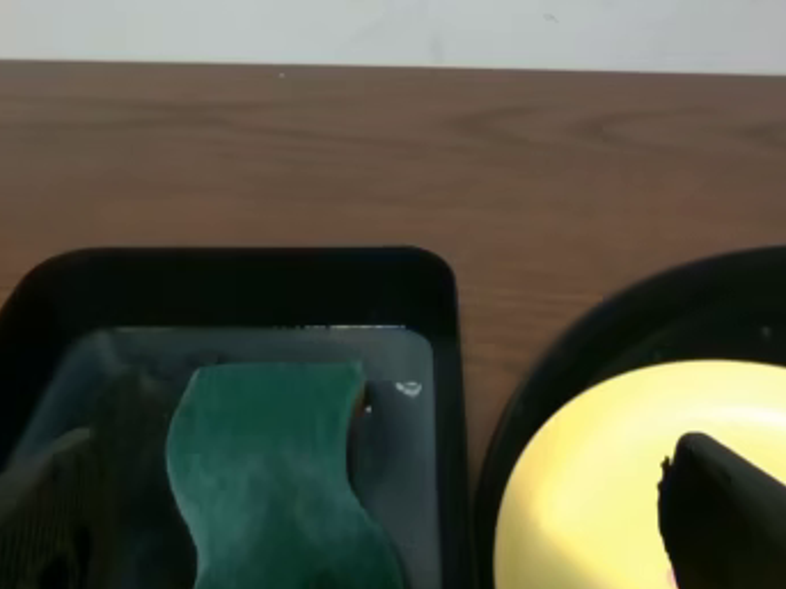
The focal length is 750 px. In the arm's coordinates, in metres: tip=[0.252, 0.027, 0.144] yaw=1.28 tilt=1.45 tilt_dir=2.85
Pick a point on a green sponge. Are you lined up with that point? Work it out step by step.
Green sponge: pixel (294, 548)
Going straight down, the gripper lands: below the image
Offset right in the image ≈ -0.029 m
Offset up in the image ≈ 0.070 m
Image right, in the arm's axes = (cos(yaw), sin(yaw)) = (cos(1.28), sin(1.28)) = (0.287, 0.958)
Image up, in the arm's axes = (-sin(yaw), cos(yaw)) = (-0.958, 0.287)
Move = offset right * image right + offset up * image up = -0.029 * (0.287, 0.958) + 0.070 * (-0.958, 0.287) = (-0.075, -0.008) m
New position = tip + move = (0.252, 0.027) + (-0.075, -0.008) = (0.177, 0.019) m
Distance to move = sqrt((-0.075)^2 + (-0.008)^2) = 0.075 m
Lined up (within 0.02 m)? 0.075 >= 0.02, so no
